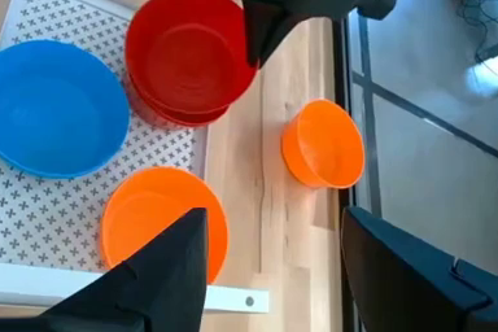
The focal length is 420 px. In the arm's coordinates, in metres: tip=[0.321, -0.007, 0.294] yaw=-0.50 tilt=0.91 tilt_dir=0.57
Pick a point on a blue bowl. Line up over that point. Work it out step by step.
Blue bowl: at (49, 97)
Where the gripper would land: (63, 304)
Gap right in the image ≈ -0.044 m
Gap up in the image ≈ 0.177 m
Image right, in the arm's axes = (cos(yaw), sin(yaw)) = (cos(-0.50), sin(-0.50)) = (0.878, -0.479)
Image up, in the arm's axes = (-sin(yaw), cos(yaw)) = (0.479, 0.878)
Move = gap right · image right + gap up · image up = -0.044 · (0.878, -0.479) + 0.177 · (0.479, 0.878) = (0.046, 0.176) m
Goal = tip + move = (0.321, -0.007) + (0.046, 0.176) = (0.367, 0.169) m
Length of the move = √(0.046² + 0.176²) = 0.182 m
Lined up already (within 0.02 m)? 0.182 ≥ 0.02, so no
